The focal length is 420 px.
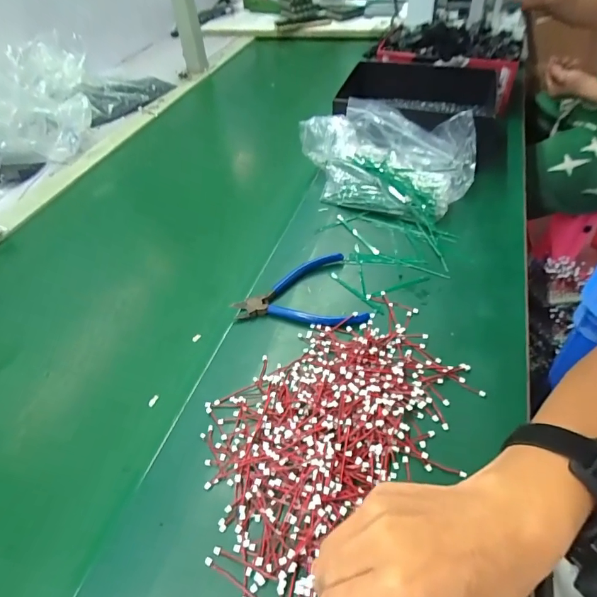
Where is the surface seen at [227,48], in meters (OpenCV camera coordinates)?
(-0.204, -0.718, 1.205)

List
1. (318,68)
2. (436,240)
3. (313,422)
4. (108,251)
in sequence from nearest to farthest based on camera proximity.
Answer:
1. (313,422)
2. (436,240)
3. (108,251)
4. (318,68)

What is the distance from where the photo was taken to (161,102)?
93.2 centimetres

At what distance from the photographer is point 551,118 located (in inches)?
48.60

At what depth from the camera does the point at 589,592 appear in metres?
0.23

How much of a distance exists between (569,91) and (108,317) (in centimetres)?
119.8

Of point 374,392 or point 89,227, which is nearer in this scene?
point 374,392

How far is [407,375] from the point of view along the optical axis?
39.4cm

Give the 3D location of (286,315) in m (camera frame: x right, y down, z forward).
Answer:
(-0.012, 0.018, 0.449)

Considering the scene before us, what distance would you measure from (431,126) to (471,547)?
0.55 metres

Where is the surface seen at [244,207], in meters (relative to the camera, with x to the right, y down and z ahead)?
(-0.141, -0.236, 1.088)

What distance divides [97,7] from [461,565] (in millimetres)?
1510

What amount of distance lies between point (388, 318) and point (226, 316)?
2.125ft

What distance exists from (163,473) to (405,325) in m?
0.27

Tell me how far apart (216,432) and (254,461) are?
45mm

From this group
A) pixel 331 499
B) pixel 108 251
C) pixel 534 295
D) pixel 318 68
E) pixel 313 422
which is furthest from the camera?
pixel 318 68

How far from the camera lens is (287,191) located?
111.1 cm

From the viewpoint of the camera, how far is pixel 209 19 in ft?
4.50

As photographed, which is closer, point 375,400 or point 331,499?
point 331,499

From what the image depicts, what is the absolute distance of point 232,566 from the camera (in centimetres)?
29.9

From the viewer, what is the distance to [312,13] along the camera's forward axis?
1188mm

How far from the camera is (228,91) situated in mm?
1042
